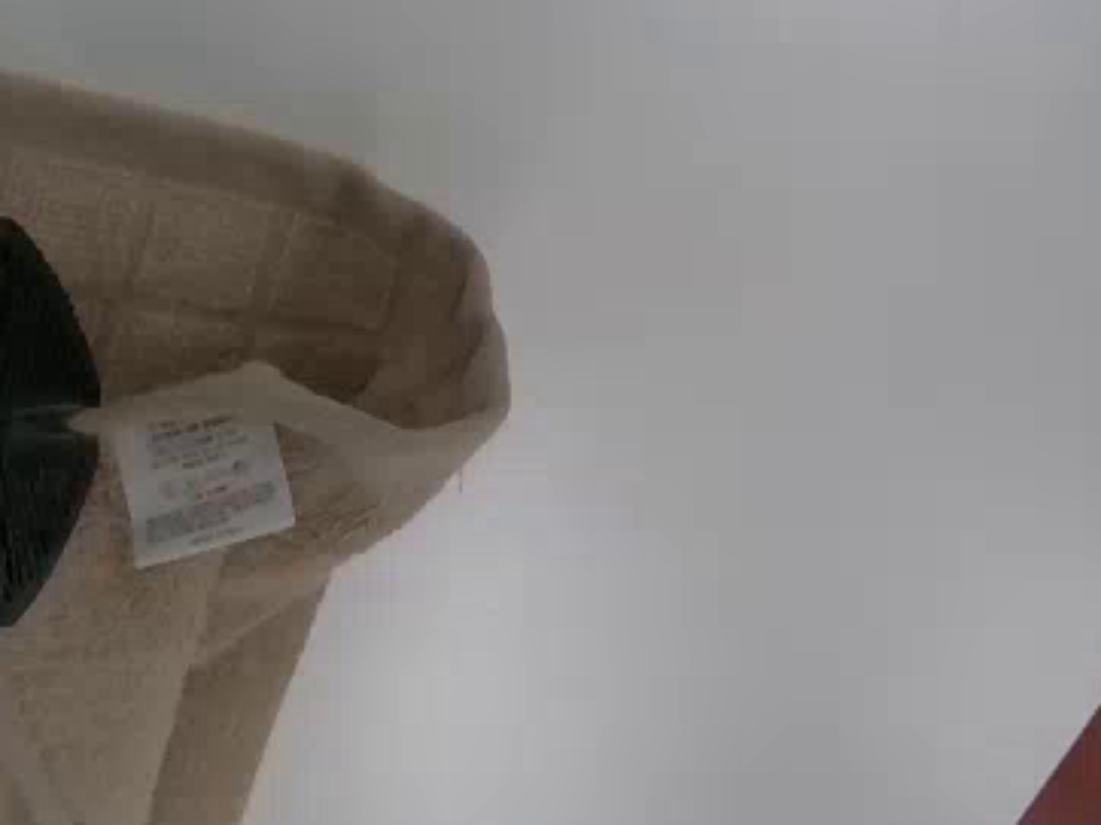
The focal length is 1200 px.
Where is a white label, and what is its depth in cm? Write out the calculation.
Position in the image: (205, 494)
Endpoints: (126, 501), (280, 464)
Apparent span = √((280 − 126)² + (501 − 464)²) = 158 px
Physical span ≈ 3.4 cm
Distance = focal length × physical span ÷ apparent span = 1200 × 3.4 ÷ 158 = 25.8 cm
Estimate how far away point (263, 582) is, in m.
0.29
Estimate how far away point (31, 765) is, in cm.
28.5
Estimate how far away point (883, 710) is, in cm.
47.4
